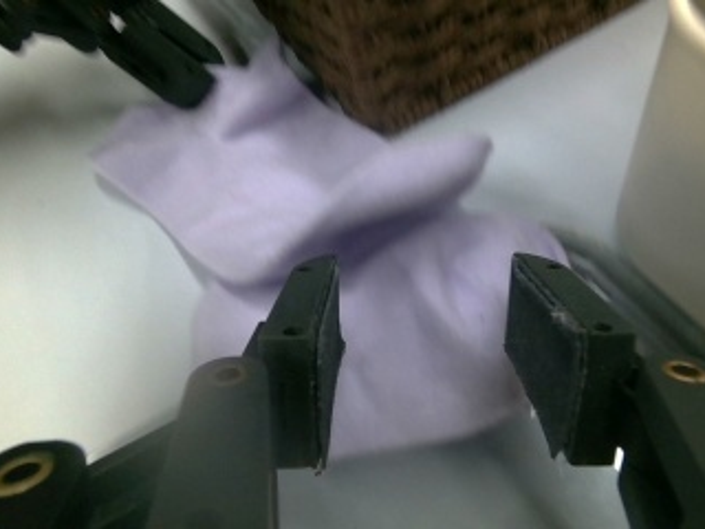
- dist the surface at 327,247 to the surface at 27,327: 11.8 centimetres
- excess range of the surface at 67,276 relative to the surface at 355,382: 5.0 centimetres
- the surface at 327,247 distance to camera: 13.7 centimetres
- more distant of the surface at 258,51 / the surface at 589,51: The surface at 258,51
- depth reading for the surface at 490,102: 18.4 centimetres
